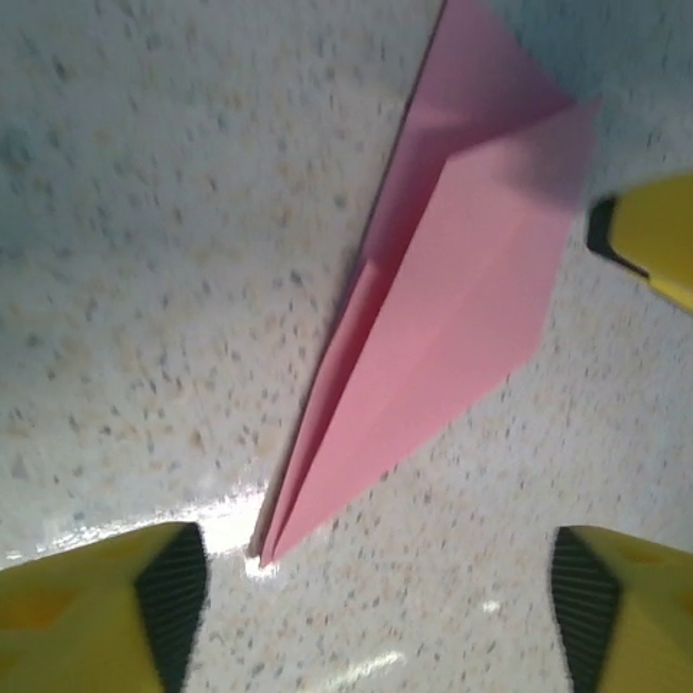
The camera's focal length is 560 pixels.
**How far is the paper at <448, 302> from where the fingertips are (centimetres)? Tell me briefly.**
Measured from the fingertips, the paper at <448, 302> is 11.8 centimeters away.

